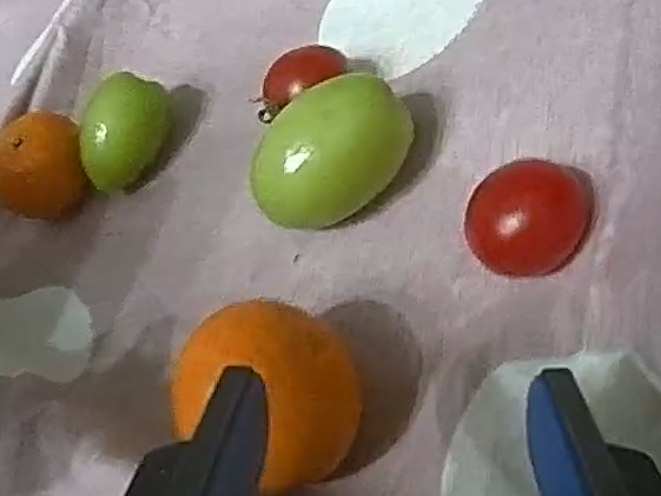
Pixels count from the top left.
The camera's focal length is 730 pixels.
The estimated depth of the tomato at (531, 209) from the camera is 16.9 cm.
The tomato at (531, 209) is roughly 3.1 cm across.
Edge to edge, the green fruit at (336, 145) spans 5.1 cm.
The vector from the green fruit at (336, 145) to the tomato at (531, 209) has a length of 5.8 cm.
